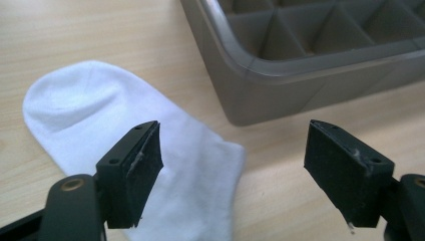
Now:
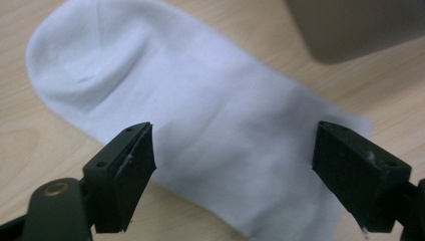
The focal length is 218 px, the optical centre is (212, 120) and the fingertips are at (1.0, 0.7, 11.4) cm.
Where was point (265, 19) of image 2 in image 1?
[201, 95]
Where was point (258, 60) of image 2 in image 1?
[193, 118]
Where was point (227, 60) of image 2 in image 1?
[167, 112]
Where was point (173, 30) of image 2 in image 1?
[135, 90]
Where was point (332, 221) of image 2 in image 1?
out of view
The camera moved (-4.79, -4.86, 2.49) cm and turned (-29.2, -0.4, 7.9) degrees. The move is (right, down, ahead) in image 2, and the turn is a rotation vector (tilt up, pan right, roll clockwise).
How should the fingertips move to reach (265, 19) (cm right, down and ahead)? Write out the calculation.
Match in image 1: (201, 95)
Lens distortion: small
Without the rotation = (201, 95) rotated by (29.2, 0.4, -7.9) degrees = (187, -34)
Parallax in x = 187 − 265 = -78 px
Pixels from centre = 187 − 212 = -25 px
Depth = (focal length × move right − pixels from centre × move ahead) ÷ parallax = (218 × (-4.79) − (-25) × 2.49) ÷ (-78) = (-1044.22 − (-62.25)) ÷ (-78) = -981.97 ÷ (-78) = 12.6 cm
Right of the camera = (x − centre x) × depth ÷ focal length = (265 − 212) × 12.6 ÷ 218 = 3.1 cm
Down from the camera = (y − centre y) × depth ÷ focal length = (19 − 120) × 12.6 ÷ 218 = -5.8 cm
From the fingertips = (right, down, depth) − fingertips = (3.1, -5.8, 12.6) − (1.0, 0.7, 11.4) = (2.1, -6.5, 1.2) cm
Between the fingers? no
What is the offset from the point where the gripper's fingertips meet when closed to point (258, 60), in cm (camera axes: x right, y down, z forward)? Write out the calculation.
Match in image 1: (193, 118)
Lens distortion: small
Without the rotation = (193, 118) rotated by (29.2, 0.4, -7.9) degrees = (183, -1)
Parallax in x = 183 − 258 = -75 px
Pixels from centre = 183 − 212 = -29 px
Depth = (focal length × move right − pixels from centre × move ahead) ÷ parallax = (218 × (-4.79) − (-29) × 2.49) ÷ (-75) = (-1044.22 − (-72.21)) ÷ (-75) = -972.01 ÷ (-75) = 13.0 cm
Right of the camera = (x − centre x) × depth ÷ focal length = (258 − 212) × 13.0 ÷ 218 = 2.7 cm
Down from the camera = (y − centre y) × depth ÷ focal length = (60 − 120) × 13.0 ÷ 218 = -3.6 cm
From the fingertips = (right, down, depth) − fingertips = (2.7, -3.6, 13.0) − (1.0, 0.7, 11.4) = (1.7, -4.3, 1.6) cm
Between the fingers? no
